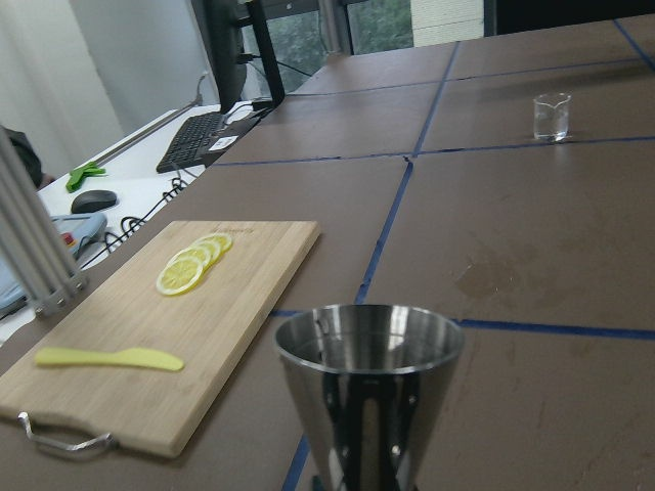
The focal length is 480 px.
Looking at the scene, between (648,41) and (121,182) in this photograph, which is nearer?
(648,41)

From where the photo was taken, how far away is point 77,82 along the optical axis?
2.281m

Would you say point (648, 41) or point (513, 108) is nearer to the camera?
point (513, 108)

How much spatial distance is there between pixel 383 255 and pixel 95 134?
2.318m

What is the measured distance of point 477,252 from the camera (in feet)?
1.724

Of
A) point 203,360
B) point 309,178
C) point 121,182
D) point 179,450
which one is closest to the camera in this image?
point 179,450

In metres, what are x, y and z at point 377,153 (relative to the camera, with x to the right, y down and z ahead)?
(0.084, -0.162, 0.815)

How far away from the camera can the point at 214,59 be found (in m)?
1.042

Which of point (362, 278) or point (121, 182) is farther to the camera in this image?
point (121, 182)

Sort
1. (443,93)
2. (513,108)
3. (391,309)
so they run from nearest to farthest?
(391,309), (513,108), (443,93)

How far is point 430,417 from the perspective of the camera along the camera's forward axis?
19.1 centimetres

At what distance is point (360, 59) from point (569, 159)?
0.938 meters

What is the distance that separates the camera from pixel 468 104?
3.047ft

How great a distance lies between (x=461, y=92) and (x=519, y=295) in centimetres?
66.3

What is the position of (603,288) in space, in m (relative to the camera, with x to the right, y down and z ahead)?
(0.255, 0.038, 0.440)

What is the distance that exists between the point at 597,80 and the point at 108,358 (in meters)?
0.947

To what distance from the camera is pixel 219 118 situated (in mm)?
1517

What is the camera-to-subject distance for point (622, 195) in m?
0.560

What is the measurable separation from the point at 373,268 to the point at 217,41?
2.463 feet

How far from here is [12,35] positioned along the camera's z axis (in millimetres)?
2187

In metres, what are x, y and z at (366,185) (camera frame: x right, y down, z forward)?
(0.059, -0.095, 0.721)

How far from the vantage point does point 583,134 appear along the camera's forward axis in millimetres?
720

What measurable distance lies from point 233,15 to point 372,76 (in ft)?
1.276
